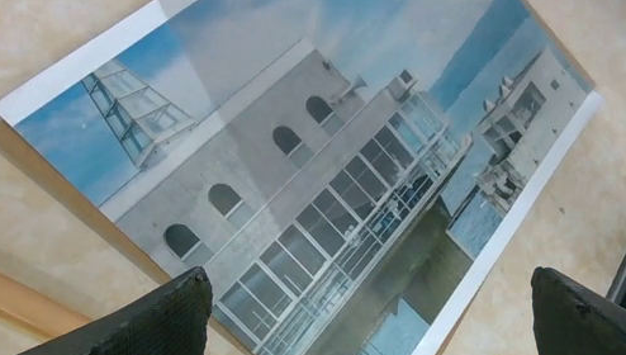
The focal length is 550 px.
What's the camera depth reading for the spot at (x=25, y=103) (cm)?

32.1 cm

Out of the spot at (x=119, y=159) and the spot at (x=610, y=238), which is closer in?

The spot at (x=119, y=159)

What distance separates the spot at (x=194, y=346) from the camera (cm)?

13.4 cm

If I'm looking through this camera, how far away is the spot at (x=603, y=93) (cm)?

52.7 cm

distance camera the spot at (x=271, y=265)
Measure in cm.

35.1 cm

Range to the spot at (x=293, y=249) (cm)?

35.9 cm

